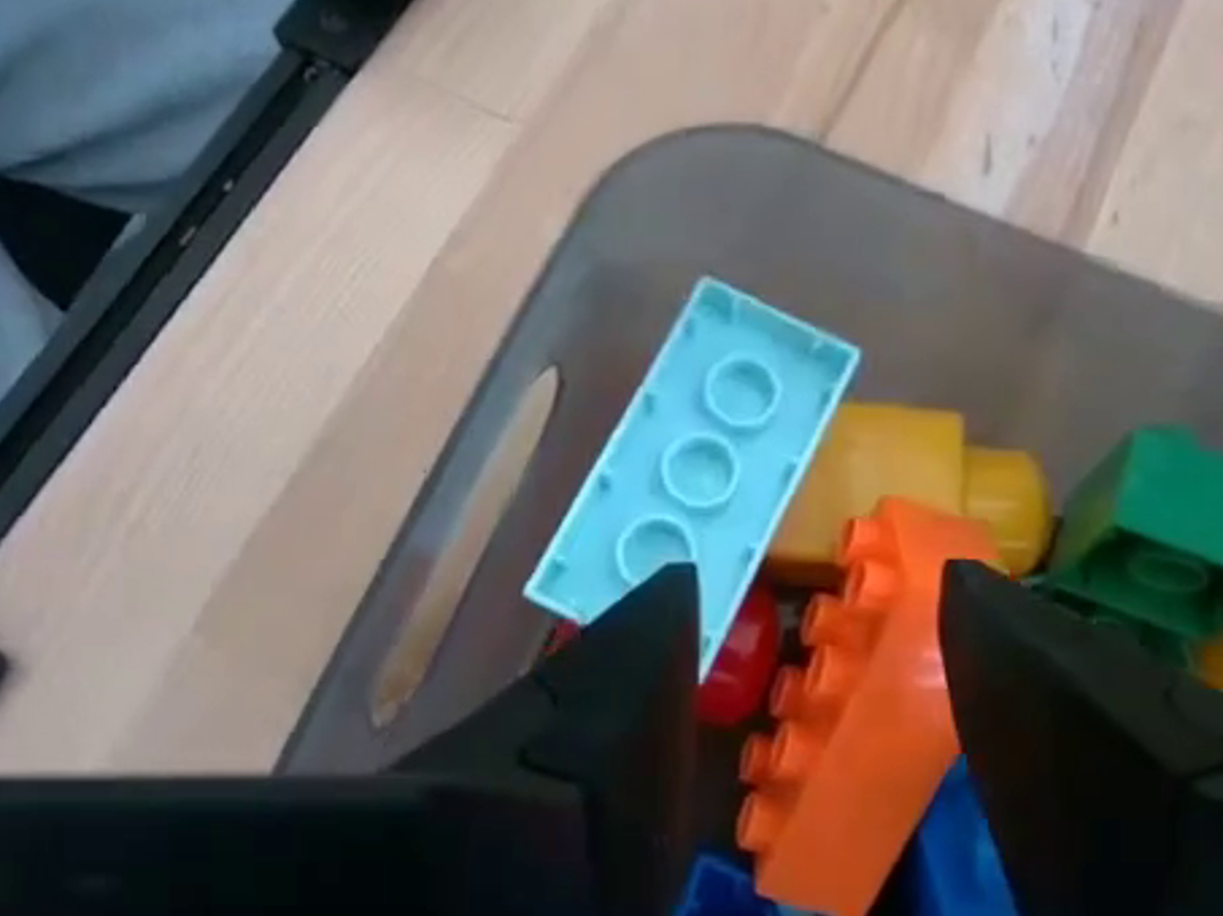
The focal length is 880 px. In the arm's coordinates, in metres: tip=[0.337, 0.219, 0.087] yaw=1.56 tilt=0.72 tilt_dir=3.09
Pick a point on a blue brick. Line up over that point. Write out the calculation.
Blue brick: at (714, 441)
Going straight down, the gripper lands at: (785, 645)
Error right in the image: about -0.013 m
Error up in the image: about 0.031 m
Image right, in the arm's axes = (cos(yaw), sin(yaw)) = (cos(1.56), sin(1.56)) = (0.011, 1.000)
Image up, in the arm's axes = (-sin(yaw), cos(yaw)) = (-1.000, 0.011)
Move = error right * image right + error up * image up = -0.013 * (0.011, 1.000) + 0.031 * (-1.000, 0.011) = (-0.031, -0.013) m
New position = tip + move = (0.337, 0.219) + (-0.031, -0.013) = (0.306, 0.206) m
Distance to move = sqrt((-0.031)^2 + (-0.013)^2) = 0.034 m
Lined up already (within 0.02 m)? 0.034 >= 0.02, so no
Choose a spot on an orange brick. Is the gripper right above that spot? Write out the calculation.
Orange brick: at (846, 774)
Going straight down, the gripper lands at: (785, 645)
Error right in the image: about 0.007 m
Error up in the image: about -0.022 m
Image right, in the arm's axes = (cos(yaw), sin(yaw)) = (cos(1.56), sin(1.56)) = (0.011, 1.000)
Image up, in the arm's axes = (-sin(yaw), cos(yaw)) = (-1.000, 0.011)
Move = error right * image right + error up * image up = 0.007 * (0.011, 1.000) + (-0.022) * (-1.000, 0.011) = (0.022, 0.007) m
New position = tip + move = (0.337, 0.219) + (0.022, 0.007) = (0.359, 0.226) m
Distance to move = sqrt(0.022^2 + 0.007^2) = 0.023 m
Lined up (within 0.02 m)? 0.023 >= 0.02, so no
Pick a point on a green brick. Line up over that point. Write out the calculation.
Green brick: at (1189, 530)
Going straight down, the gripper lands at: (785, 645)
Error right in the image: about 0.062 m
Error up in the image: about 0.015 m
Image right, in the arm's axes = (cos(yaw), sin(yaw)) = (cos(1.56), sin(1.56)) = (0.011, 1.000)
Image up, in the arm's axes = (-sin(yaw), cos(yaw)) = (-1.000, 0.011)
Move = error right * image right + error up * image up = 0.062 * (0.011, 1.000) + 0.015 * (-1.000, 0.011) = (-0.014, 0.062) m
New position = tip + move = (0.337, 0.219) + (-0.014, 0.062) = (0.323, 0.281) m
Distance to move = sqrt((-0.014)^2 + 0.062^2) = 0.064 m
Lined up already (within 0.02 m)? 0.064 >= 0.02, so no
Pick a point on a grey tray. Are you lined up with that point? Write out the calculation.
Grey tray: at (1008, 333)
Going straight down, the gripper lands at: (785, 645)
Error right in the image: about 0.035 m
Error up in the image: about 0.045 m
Image right, in the arm's axes = (cos(yaw), sin(yaw)) = (cos(1.56), sin(1.56)) = (0.011, 1.000)
Image up, in the arm's axes = (-sin(yaw), cos(yaw)) = (-1.000, 0.011)
Move = error right * image right + error up * image up = 0.035 * (0.011, 1.000) + 0.045 * (-1.000, 0.011) = (-0.045, 0.035) m
New position = tip + move = (0.337, 0.219) + (-0.045, 0.035) = (0.292, 0.254) m
Distance to move = sqrt((-0.045)^2 + 0.035^2) = 0.057 m
Lined up (within 0.02 m)? 0.057 >= 0.02, so no
